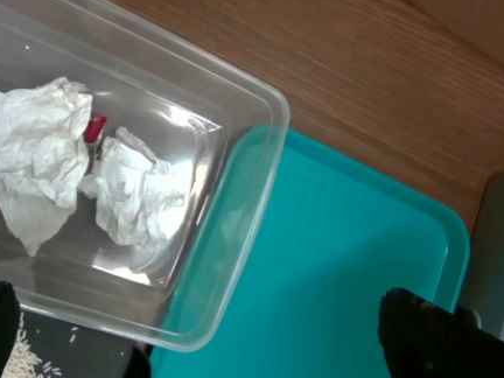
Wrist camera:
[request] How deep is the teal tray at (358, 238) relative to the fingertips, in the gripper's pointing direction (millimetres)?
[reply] 256 millimetres
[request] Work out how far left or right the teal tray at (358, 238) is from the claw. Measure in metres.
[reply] 0.168 metres to the right
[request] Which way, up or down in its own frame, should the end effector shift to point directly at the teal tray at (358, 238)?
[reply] down
